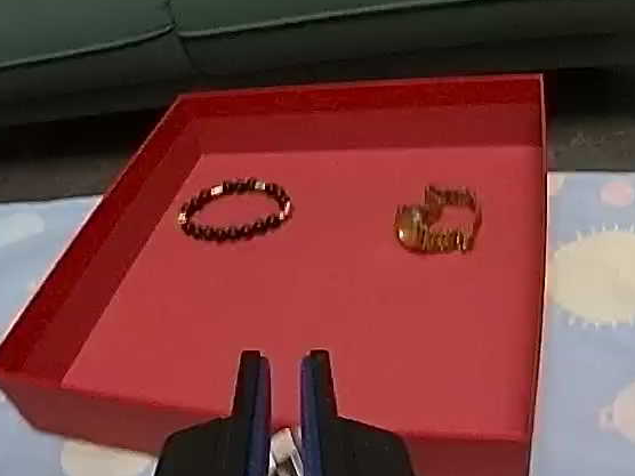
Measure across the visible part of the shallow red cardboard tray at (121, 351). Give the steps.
Real span ≈ 24.8 cm
Edge pixels: (67, 250), (543, 289)
Span in the image = √((543 − 67)² + (289 − 250)²) = 478 px
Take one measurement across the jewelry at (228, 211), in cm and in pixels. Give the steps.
Real span ≈ 7.0 cm
Edge pixels: (179, 224), (288, 196)
Span in the image = √((288 − 179)² + (224 − 196)²) = 113 px
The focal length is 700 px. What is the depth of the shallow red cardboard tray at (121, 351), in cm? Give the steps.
Distance from the camera = focal length × real span / span in the image = 700 × 24.8 / 478 = 36.3 cm
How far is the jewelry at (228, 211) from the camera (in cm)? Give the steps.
Distance from the camera = focal length × real span / span in the image = 700 × 7.0 / 113 = 43.4 cm
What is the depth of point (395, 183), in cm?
41.8
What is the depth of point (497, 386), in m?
0.286
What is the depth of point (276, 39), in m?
0.916
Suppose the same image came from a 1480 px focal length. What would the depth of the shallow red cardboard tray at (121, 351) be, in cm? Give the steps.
Distance from the camera = focal length × real span / span in the image = 1480 × 24.8 / 478 = 76.8 cm
